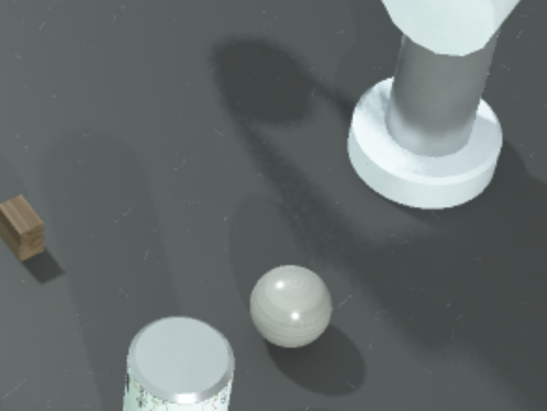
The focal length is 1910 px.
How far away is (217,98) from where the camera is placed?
1501 mm

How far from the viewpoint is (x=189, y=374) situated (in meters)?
1.179

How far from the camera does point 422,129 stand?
1.416 metres

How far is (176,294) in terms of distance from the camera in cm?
137.2

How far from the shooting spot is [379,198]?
1452 mm

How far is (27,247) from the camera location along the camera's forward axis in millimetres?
1367
